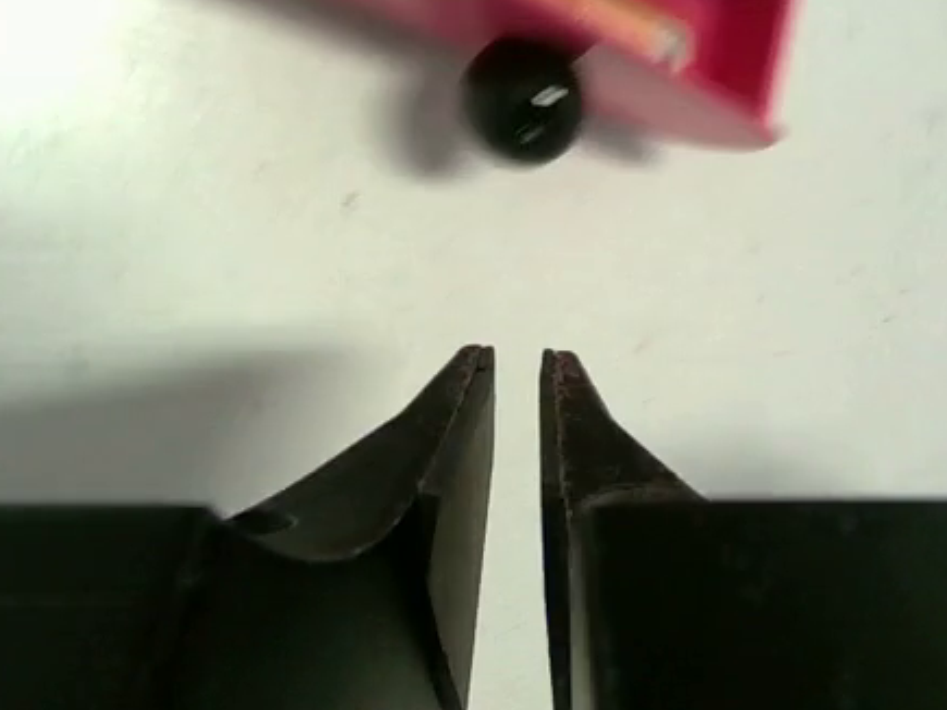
(1) With the gripper opened to 10 mm, will the black knob seen at [523, 88] fit between the fingers?
Solution: No
(2) What's the distance from my viewpoint to the black knob seen at [523, 88] (mm)?
Solution: 191 mm
